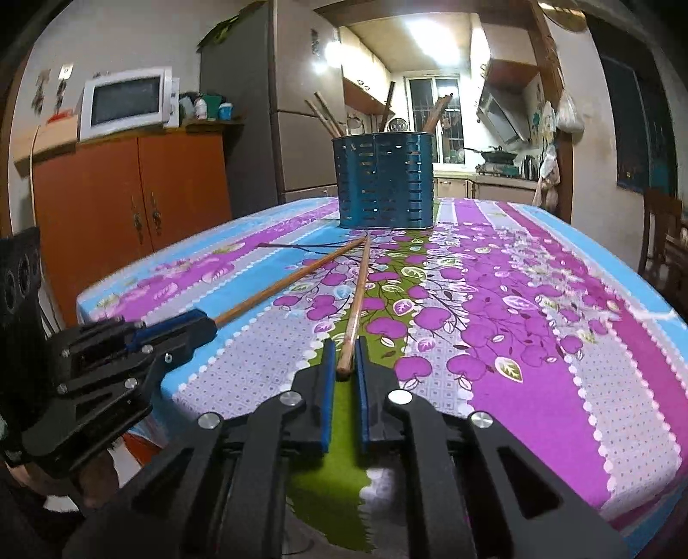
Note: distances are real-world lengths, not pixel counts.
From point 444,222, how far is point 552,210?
4.355ft

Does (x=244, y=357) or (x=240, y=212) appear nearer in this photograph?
(x=244, y=357)

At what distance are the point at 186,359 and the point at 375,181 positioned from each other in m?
0.32

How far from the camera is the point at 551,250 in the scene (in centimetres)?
26.1

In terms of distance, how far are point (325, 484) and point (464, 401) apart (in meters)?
0.07

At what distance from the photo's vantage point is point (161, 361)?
115mm

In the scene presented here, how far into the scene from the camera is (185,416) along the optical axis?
100mm

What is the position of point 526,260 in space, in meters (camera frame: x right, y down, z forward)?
(0.195, -0.026, 0.235)

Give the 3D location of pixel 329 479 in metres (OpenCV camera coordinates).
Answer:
(-0.006, 0.067, 0.073)

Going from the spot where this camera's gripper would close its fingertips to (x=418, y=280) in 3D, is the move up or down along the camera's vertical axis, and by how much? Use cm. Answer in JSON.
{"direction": "up", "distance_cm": 4.0}

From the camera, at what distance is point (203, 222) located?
941mm

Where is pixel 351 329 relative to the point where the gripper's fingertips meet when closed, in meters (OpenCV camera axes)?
(0.002, -0.012, 0.018)

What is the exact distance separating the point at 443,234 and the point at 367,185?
5.06 inches

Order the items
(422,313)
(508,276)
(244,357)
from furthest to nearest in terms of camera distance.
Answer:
(508,276) → (422,313) → (244,357)

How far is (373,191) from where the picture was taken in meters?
0.36

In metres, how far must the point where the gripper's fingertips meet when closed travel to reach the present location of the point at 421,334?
0.05

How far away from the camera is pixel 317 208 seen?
62.7cm

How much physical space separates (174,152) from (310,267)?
916 mm

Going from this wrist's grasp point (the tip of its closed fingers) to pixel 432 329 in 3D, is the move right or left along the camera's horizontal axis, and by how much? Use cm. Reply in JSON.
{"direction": "right", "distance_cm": 5.0}

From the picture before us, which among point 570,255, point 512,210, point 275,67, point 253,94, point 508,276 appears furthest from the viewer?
point 253,94

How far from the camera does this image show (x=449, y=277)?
0.693ft

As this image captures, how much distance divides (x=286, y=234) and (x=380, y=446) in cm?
37.8

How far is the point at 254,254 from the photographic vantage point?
320 millimetres

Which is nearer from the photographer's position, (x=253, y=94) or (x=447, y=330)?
(x=447, y=330)

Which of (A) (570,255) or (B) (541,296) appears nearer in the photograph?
(B) (541,296)

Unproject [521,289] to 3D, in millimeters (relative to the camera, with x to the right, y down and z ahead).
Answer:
(143, 3, 181)

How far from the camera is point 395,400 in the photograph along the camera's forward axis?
0.231ft
